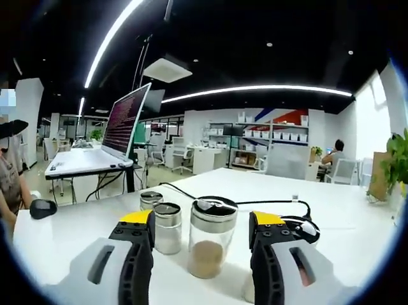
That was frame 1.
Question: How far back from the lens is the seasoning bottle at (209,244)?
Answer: The depth at the seasoning bottle at (209,244) is 0.12 m.

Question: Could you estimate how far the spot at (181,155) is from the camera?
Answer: The spot at (181,155) is at a depth of 3.61 m.

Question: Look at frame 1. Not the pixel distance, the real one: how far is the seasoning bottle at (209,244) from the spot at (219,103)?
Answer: The real-world distance between the seasoning bottle at (209,244) and the spot at (219,103) is approximately 5.53 m.

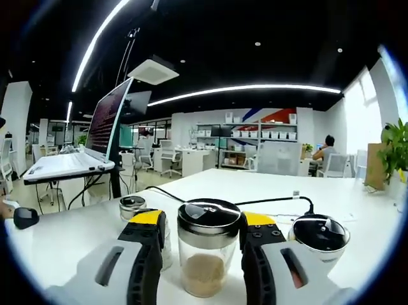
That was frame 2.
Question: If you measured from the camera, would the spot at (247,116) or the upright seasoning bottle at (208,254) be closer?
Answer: From the camera's viewpoint, the closer of the spot at (247,116) and the upright seasoning bottle at (208,254) is the upright seasoning bottle at (208,254).

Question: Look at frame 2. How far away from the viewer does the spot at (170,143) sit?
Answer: The spot at (170,143) has a depth from the camera of 3.61 m.

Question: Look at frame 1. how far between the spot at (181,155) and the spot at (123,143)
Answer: In the real scene, the spot at (181,155) and the spot at (123,143) are separated by 3.28 m, point to point.

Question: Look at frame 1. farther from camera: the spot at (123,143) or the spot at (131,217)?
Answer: Comparing the spot at (123,143) with the spot at (131,217), the object at greater depth is the spot at (123,143).

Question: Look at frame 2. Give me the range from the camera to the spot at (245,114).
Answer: From where the picture was taken, the spot at (245,114) is about 4.98 m away.

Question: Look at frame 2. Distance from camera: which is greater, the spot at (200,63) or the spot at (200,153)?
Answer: Depth comparison of the spot at (200,63) and the spot at (200,153): the farther is the spot at (200,153).

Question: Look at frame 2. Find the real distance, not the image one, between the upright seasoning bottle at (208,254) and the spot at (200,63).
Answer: Measured point to point, the upright seasoning bottle at (208,254) and the spot at (200,63) are 3.14 m apart.

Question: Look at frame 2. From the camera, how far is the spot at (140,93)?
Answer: The z-distance from the camera to the spot at (140,93) is 1.51 m.

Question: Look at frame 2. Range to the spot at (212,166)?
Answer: The spot at (212,166) is at a depth of 4.11 m.

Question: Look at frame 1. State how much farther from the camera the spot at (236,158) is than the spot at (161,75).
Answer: The front-to-back separation from the spot at (161,75) back to the spot at (236,158) is 2.28 m.

